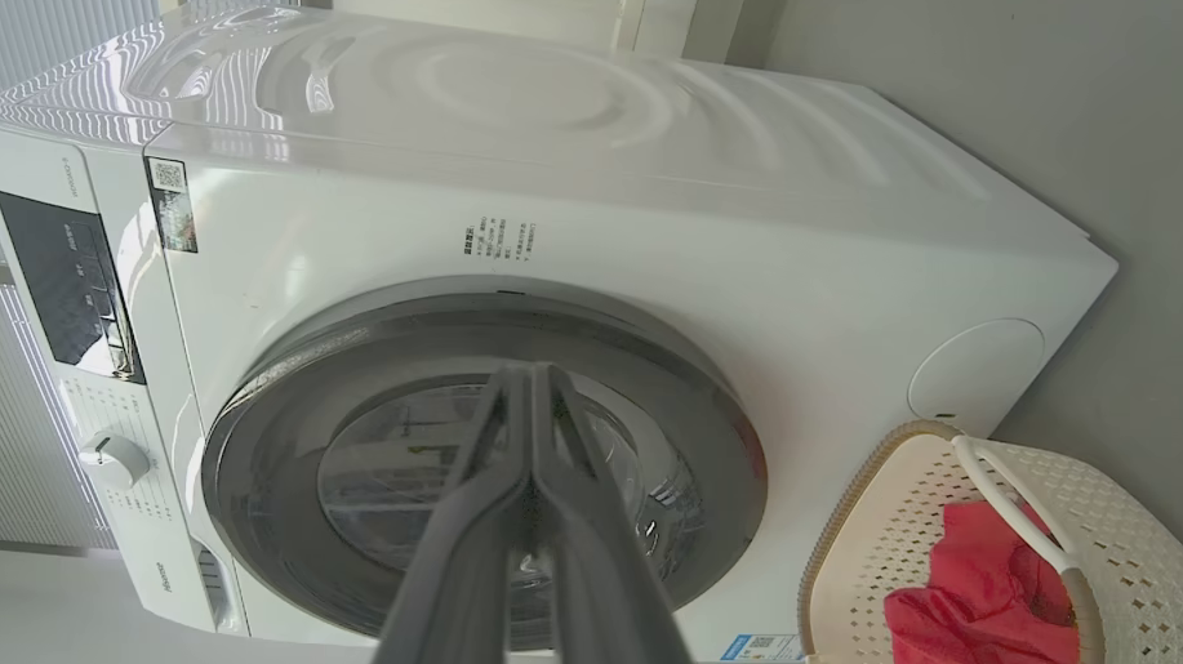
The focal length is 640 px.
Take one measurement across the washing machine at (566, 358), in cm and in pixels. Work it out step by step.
Physical size ≈ 76.7 cm
Edges: (21, 290), (1005, 413)
Size in the image = sqrt((1005 - 21)^2 + (413 - 290)^2) = 992 px
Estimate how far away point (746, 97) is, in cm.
65.1
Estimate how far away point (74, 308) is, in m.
0.472
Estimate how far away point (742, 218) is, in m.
0.414
